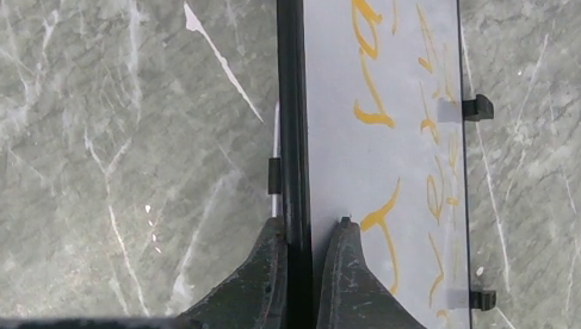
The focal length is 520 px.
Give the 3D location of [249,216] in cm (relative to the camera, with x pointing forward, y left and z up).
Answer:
(37.9, 2.9, -3.8)

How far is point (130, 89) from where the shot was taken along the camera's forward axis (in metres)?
0.368

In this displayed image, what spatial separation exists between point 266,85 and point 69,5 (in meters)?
0.142

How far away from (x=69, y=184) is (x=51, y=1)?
0.405ft

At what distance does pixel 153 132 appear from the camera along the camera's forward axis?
0.369m

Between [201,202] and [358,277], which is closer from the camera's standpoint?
[358,277]

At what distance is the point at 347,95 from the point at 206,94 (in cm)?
23.8

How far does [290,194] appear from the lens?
123mm

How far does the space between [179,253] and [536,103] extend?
1.041 ft

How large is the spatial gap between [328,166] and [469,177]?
30.7cm

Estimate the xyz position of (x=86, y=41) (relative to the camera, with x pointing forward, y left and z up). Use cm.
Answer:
(36.5, 13.8, 8.4)

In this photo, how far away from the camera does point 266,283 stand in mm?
95

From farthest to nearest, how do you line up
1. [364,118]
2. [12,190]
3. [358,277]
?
[12,190]
[364,118]
[358,277]

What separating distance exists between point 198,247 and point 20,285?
115mm

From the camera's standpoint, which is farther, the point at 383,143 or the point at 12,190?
the point at 12,190

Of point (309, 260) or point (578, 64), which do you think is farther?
point (578, 64)

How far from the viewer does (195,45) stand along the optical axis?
37.8 centimetres

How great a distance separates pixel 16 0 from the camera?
358 millimetres

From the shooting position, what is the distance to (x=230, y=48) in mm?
382

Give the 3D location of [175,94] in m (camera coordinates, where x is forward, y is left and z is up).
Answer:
(0.374, 0.080, 0.049)

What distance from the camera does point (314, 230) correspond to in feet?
0.408

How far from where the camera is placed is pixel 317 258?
0.109 metres

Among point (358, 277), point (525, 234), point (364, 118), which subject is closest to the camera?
point (358, 277)
